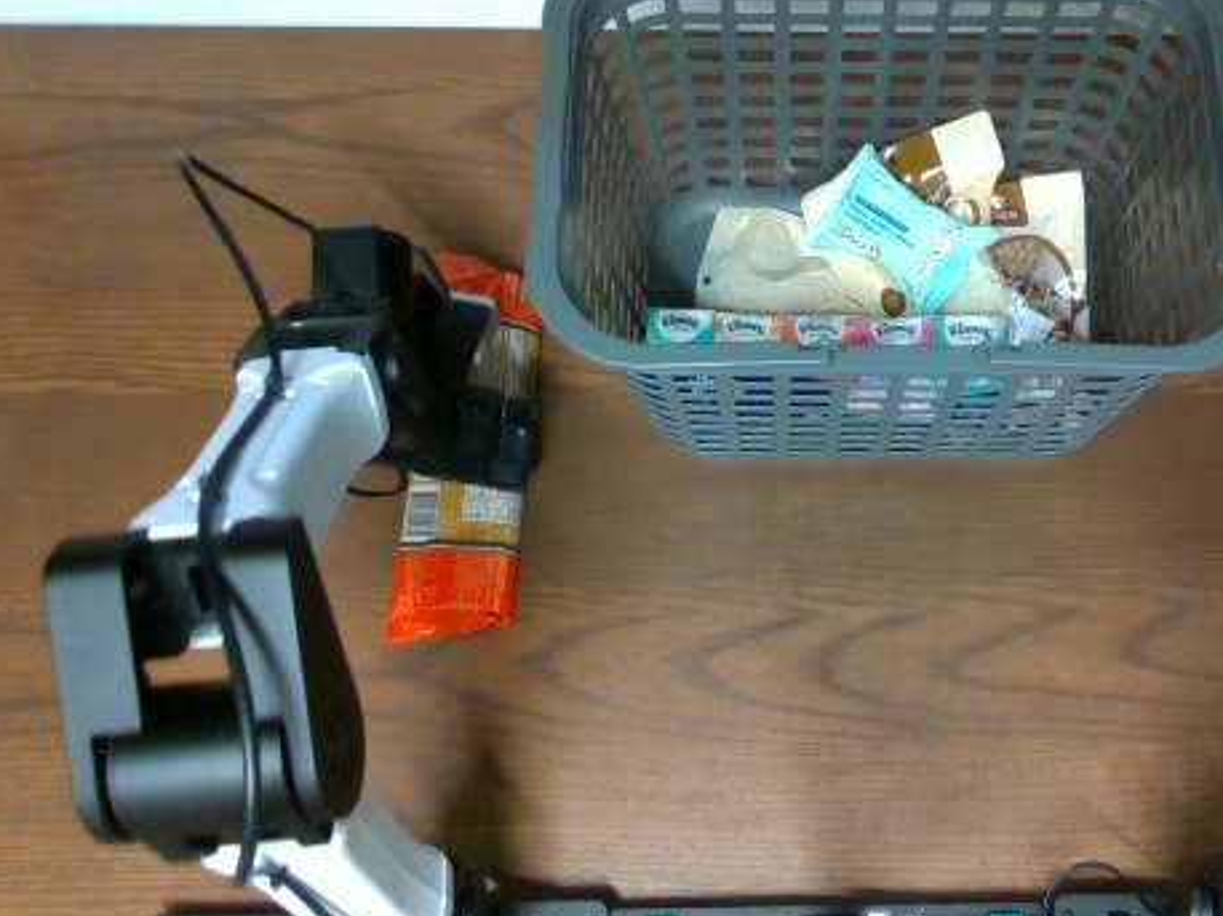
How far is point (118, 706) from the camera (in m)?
0.45
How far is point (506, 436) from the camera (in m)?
0.84
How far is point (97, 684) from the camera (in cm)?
45.2
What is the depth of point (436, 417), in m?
0.78
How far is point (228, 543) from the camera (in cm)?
46.3
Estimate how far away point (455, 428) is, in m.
0.81
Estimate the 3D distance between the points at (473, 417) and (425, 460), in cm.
4.3
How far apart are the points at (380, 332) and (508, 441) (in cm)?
19.5
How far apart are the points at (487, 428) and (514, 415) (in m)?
0.03
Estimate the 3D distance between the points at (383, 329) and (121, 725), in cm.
26.9
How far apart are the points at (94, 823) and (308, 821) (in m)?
0.08
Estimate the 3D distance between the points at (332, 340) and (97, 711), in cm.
23.9
